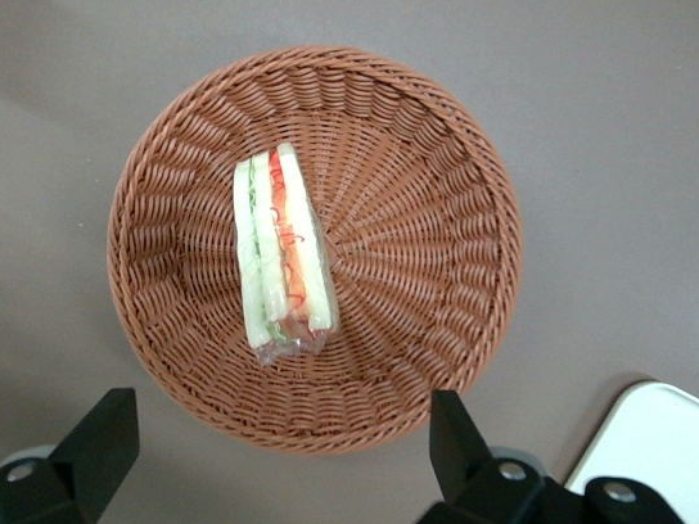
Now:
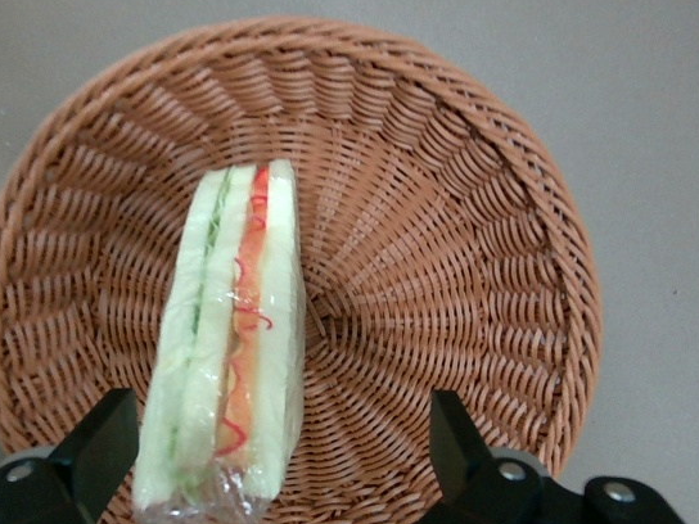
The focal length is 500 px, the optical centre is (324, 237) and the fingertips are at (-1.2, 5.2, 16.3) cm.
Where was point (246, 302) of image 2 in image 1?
[285, 229]
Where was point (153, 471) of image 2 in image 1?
[258, 325]
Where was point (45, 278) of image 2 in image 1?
[148, 259]
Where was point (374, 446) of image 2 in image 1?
[393, 325]
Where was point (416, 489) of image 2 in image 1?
[429, 347]
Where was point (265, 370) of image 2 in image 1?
[306, 262]
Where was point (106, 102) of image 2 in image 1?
[166, 132]
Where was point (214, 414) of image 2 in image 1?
[283, 291]
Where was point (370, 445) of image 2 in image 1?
[390, 325]
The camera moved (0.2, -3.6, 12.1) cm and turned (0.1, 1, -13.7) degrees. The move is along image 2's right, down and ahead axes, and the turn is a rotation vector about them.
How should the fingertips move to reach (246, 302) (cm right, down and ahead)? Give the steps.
Same point in image 1: (285, 229)
Lens distortion: small
Corrected for the turn = (285, 229) rotated by (-0.1, -1, 13.7) degrees = (279, 220)
Parallax in y = 220 − 302 = -82 px
Pixels from centre = 220 − 237 = -17 px
Depth = (focal length × move down − pixels from centre × move ahead) ÷ parallax = (500 × (-3.6) − (-17) × 12.1) ÷ (-82) = (-1800 − (-205.7)) ÷ (-82) = -1594.3 ÷ (-82) = 19.4 cm
Right of the camera = (x − centre x) × depth ÷ focal length = (246 − 324) × 19.4 ÷ 500 = -3.0 cm
Down from the camera = (y − centre y) × depth ÷ focal length = (302 − 237) × 19.4 ÷ 500 = 2.5 cm
From the fingertips = (right, down, depth) − fingertips = (-3.0, 2.5, 19.4) − (-1.2, 5.2, 16.3) = (-1.8, -2.7, 3.1) cm
Between the fingers? no
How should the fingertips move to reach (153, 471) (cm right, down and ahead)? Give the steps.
Same point in image 1: (258, 325)
Lens distortion: small
Corrected for the turn = (258, 325) rotated by (-0.1, -1, 13.7) degrees = (230, 307)
Parallax in y = 307 − 471 = -164 px
Pixels from centre = 307 − 237 = 70 px
Depth = (focal length × move down − pixels from centre × move ahead) ÷ parallax = (500 × (-3.6) − 70 × 12.1) ÷ (-164) = (-1800 − 847) ÷ (-164) = -2647 ÷ (-164) = 16.1 cm
Right of the camera = (x − centre x) × depth ÷ focal length = (153 − 324) × 16.1 ÷ 500 = -5.5 cm
Down from the camera = (y − centre y) × depth ÷ focal length = (471 − 237) × 16.1 ÷ 500 = 7.5 cm
From the fingertips = (right, down, depth) − fingertips = (-5.5, 7.5, 16.1) − (-1.2, 5.2, 16.3) = (-4.3, 2.3, -0.2) cm
Between the fingers? no
